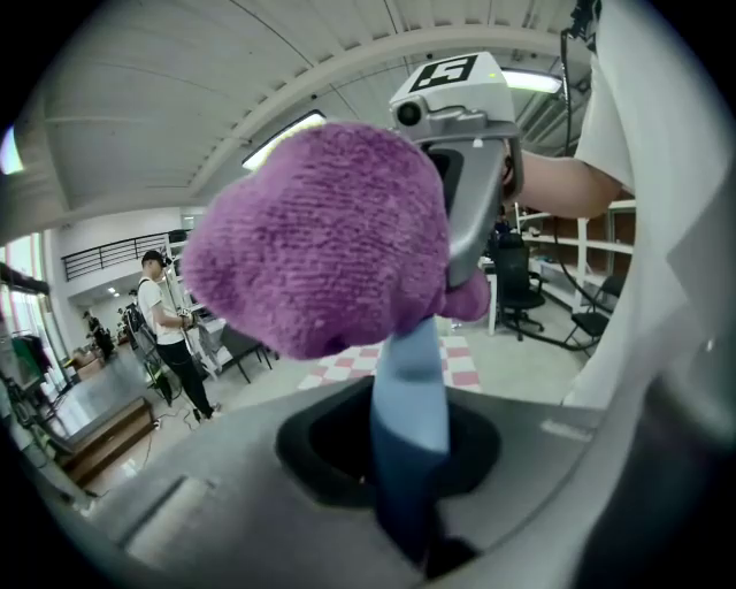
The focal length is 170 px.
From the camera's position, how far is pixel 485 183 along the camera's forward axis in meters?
0.068

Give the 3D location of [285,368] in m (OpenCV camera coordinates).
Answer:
(-1.033, 0.868, 1.753)

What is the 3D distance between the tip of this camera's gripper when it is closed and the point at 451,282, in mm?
74

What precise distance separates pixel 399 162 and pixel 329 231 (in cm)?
3.1

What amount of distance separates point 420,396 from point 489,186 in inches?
3.91

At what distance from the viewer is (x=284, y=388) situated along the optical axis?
4.730 ft

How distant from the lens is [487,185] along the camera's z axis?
0.221ft

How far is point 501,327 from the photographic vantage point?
1750mm

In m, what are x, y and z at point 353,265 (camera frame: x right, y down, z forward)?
(-0.006, -0.008, 0.048)

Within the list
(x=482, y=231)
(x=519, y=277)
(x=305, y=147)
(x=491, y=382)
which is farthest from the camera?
(x=519, y=277)

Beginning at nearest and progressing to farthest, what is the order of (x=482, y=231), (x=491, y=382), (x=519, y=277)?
(x=482, y=231) < (x=491, y=382) < (x=519, y=277)

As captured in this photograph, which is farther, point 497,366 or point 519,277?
point 519,277

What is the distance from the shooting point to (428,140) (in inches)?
3.85

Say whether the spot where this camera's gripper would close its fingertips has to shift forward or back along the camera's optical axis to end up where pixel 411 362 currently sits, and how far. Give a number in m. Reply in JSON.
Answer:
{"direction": "back", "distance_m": 0.038}

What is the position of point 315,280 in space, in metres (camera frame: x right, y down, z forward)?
(-0.017, -0.003, 0.046)

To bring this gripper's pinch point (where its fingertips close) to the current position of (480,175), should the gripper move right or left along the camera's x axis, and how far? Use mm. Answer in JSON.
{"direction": "right", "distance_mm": 45}

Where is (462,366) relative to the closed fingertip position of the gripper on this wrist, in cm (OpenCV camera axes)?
(27.7, 19.2, 40.6)

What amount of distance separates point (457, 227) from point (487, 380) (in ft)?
5.027

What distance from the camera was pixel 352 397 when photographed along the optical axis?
66 mm

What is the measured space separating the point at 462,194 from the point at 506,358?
1.782m

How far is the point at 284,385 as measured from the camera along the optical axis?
148.2 cm

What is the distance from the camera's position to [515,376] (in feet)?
3.541

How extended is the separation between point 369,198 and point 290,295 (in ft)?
0.116

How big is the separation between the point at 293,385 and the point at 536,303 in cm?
243.6

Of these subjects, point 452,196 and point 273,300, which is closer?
point 273,300

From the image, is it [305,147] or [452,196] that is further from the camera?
[452,196]

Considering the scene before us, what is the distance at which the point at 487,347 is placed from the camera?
4.946ft
